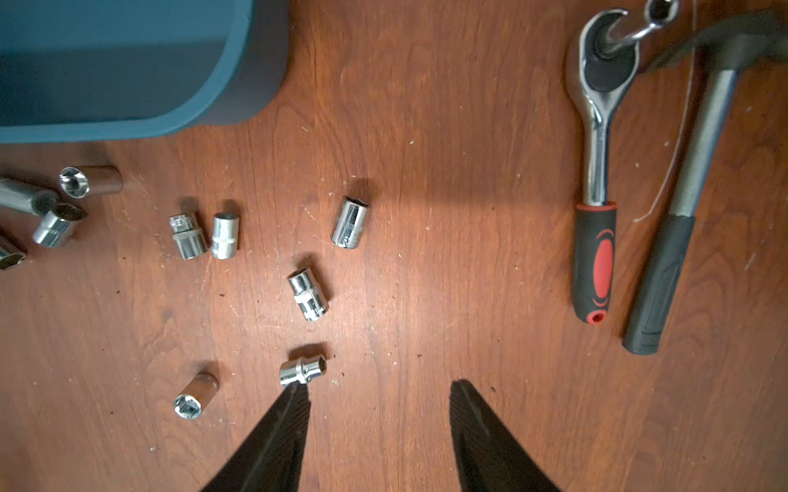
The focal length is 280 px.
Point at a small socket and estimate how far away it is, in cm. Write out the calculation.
Pixel: (304, 371)
Opposite edges: (279, 374), (325, 367)
Size in the image = sqrt((325 - 279)^2 + (374 - 367)^2) = 47 px
Real size: about 3.2 cm
Distance from the camera = focal length * real size / size in the image = 280 * 3.2 / 47 = 19.1 cm
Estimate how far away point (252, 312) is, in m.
0.19
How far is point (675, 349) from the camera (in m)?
0.18
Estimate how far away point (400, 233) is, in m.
0.17
